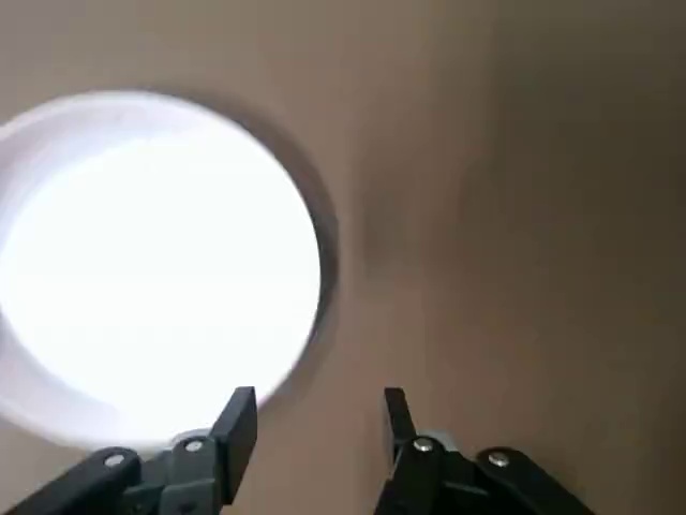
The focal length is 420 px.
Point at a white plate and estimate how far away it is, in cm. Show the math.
Location: (162, 268)
Edges: (160, 96), (160, 446)
Apparent size = 446 - 96 = 350 px
Actual size ~ 19.7 cm
Depth = focal length * actual size / apparent size = 420 * 19.7 / 350 = 23.6 cm
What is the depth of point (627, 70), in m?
0.29
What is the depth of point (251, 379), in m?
0.25
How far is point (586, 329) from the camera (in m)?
0.32
